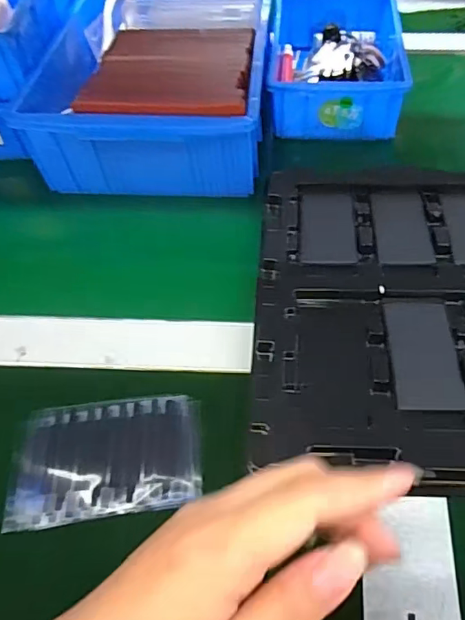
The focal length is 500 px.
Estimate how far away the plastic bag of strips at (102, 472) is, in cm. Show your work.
Opposite edges: (9, 479), (202, 455)
Actual size ≈ 12.3 cm
Size in the image = sqrt((202 - 9)^2 + (479 - 455)^2) = 194 px
Distance from the camera = focal length * actual size / size in the image = 500 * 12.3 / 194 = 31.7 cm
